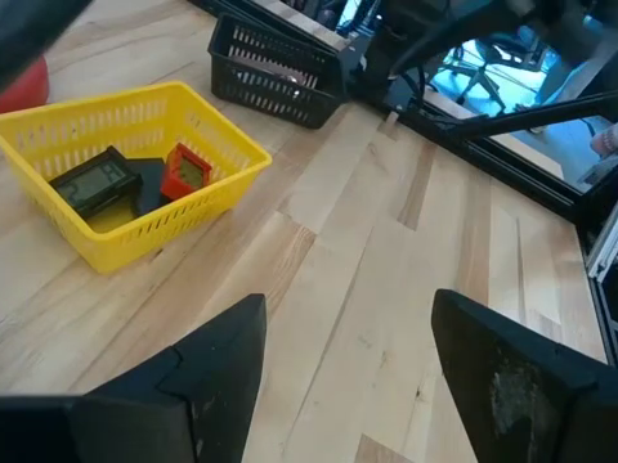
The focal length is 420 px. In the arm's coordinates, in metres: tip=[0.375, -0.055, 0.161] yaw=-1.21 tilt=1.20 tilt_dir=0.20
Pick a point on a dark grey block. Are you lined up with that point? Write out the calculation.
Dark grey block: pixel (97, 184)
Spot straight below the gripper: below the picture
Error right in the picture ≈ -0.118 m
Error up in the picture ≈ 0.165 m
Picture right, in the arm's axes = (cos(yaw), sin(yaw)) = (cos(-1.21), sin(-1.21)) = (0.353, -0.936)
Picture up, in the arm's axes = (-sin(yaw), cos(yaw)) = (0.936, 0.353)
Move = error right · picture right + error up · picture up = -0.118 · (0.353, -0.936) + 0.165 · (0.936, 0.353) = (0.113, 0.169) m
New position = tip + move = (0.375, -0.055) + (0.113, 0.169) = (0.488, 0.114) m
Length of the move = √(0.113² + 0.169²) = 0.203 m
Lined up (within 0.02 m)? 0.203 ≥ 0.02, so no
